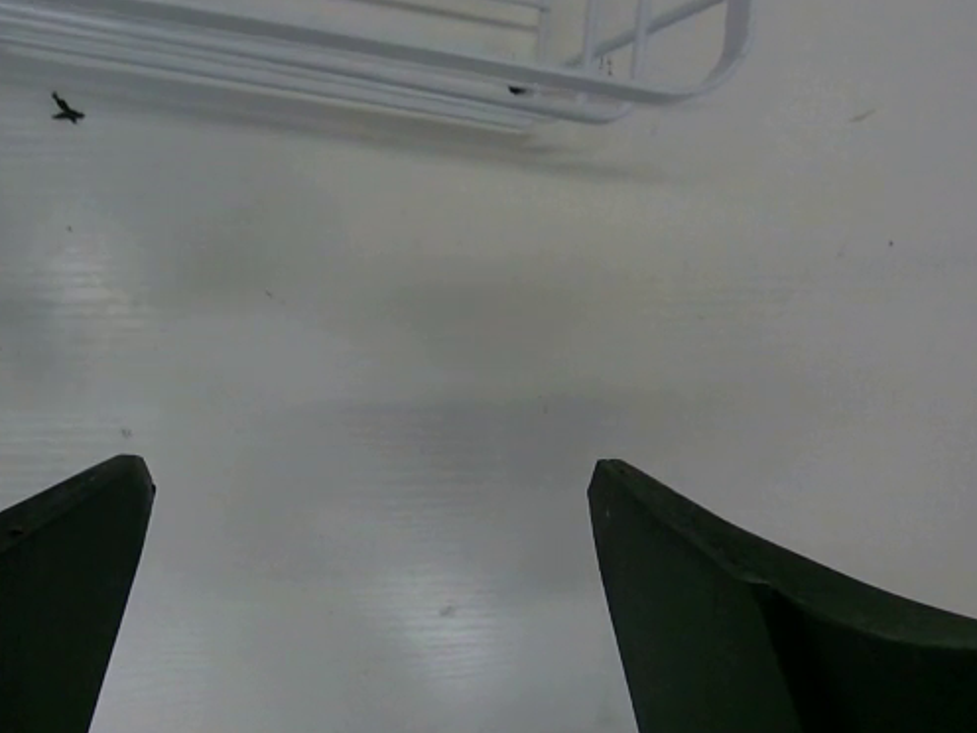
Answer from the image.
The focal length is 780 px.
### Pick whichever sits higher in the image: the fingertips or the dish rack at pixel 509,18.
The dish rack at pixel 509,18

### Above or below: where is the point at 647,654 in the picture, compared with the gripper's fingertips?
Below

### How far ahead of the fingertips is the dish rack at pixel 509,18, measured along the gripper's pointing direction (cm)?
Approx. 21.4 centimeters

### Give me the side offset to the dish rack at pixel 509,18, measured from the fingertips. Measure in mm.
Right 47 millimeters

